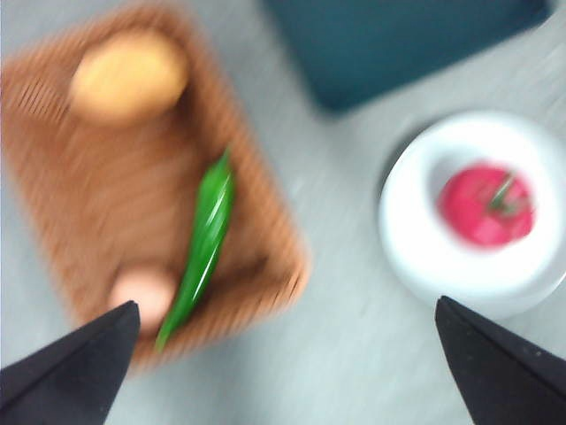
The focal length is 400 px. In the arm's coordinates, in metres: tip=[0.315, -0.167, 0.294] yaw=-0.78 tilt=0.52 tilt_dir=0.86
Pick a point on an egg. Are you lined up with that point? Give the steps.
Egg: at (148, 283)
Where the gripper would land: (301, 289)
Gap right in the picture ≈ -0.133 m
Gap up in the picture ≈ 0.005 m
Picture right, in the arm's axes = (cos(yaw), sin(yaw)) = (cos(-0.78), sin(-0.78)) = (0.711, -0.703)
Picture up, in the arm's axes = (-sin(yaw), cos(yaw)) = (0.703, 0.711)
Move = gap right × picture right + gap up × picture up = -0.133 × (0.711, -0.703) + 0.005 × (0.703, 0.711) = (-0.091, 0.097) m
Target = tip + move = (0.315, -0.167) + (-0.091, 0.097) = (0.224, -0.070) m
Length of the move = √((-0.091)² + 0.097²) = 0.133 m
Lined up (within 0.02 m)? 0.133 ≥ 0.02, so no
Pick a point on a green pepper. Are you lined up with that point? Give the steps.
Green pepper: at (215, 198)
Where the gripper would land: (301, 289)
Gap right in the picture ≈ -0.075 m
Gap up in the picture ≈ 0.079 m
Picture right, in the arm's axes = (cos(yaw), sin(yaw)) = (cos(-0.78), sin(-0.78)) = (0.711, -0.703)
Picture up, in the arm's axes = (-sin(yaw), cos(yaw)) = (0.703, 0.711)
Move = gap right × picture right + gap up × picture up = -0.075 × (0.711, -0.703) + 0.079 × (0.703, 0.711) = (0.002, 0.109) m
Target = tip + move = (0.315, -0.167) + (0.002, 0.109) = (0.317, -0.058) m
Length of the move = √(0.002² + 0.109²) = 0.109 m
Lined up (within 0.02 m)? 0.109 ≥ 0.02, so no
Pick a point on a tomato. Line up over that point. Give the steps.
Tomato: at (484, 203)
Where the gripper would land: (301, 289)
Gap right in the picture ≈ 0.155 m
Gap up in the picture ≈ 0.071 m
Picture right, in the arm's axes = (cos(yaw), sin(yaw)) = (cos(-0.78), sin(-0.78)) = (0.711, -0.703)
Picture up, in the arm's axes = (-sin(yaw), cos(yaw)) = (0.703, 0.711)
Move = gap right × picture right + gap up × picture up = 0.155 × (0.711, -0.703) + 0.071 × (0.703, 0.711) = (0.160, -0.058) m
Target = tip + move = (0.315, -0.167) + (0.160, -0.058) = (0.475, -0.225) m
Length of the move = √(0.160² + (-0.058)²) = 0.170 m
Lined up before moving (within 0.02 m)? 0.170 ≥ 0.02, so no
